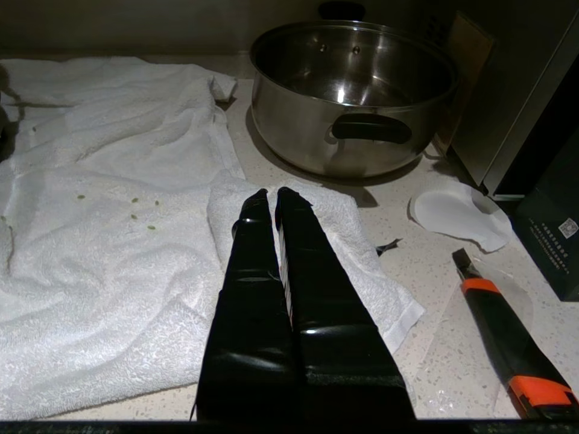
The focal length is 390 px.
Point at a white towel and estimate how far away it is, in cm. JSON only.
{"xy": [54, 327], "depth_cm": 32.1}
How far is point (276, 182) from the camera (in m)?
0.471
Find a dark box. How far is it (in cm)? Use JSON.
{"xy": [574, 213], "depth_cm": 36.3}
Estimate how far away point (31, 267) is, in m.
0.364
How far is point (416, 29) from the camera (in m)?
0.603
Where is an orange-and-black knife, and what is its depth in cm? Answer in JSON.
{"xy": [542, 395], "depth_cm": 28.1}
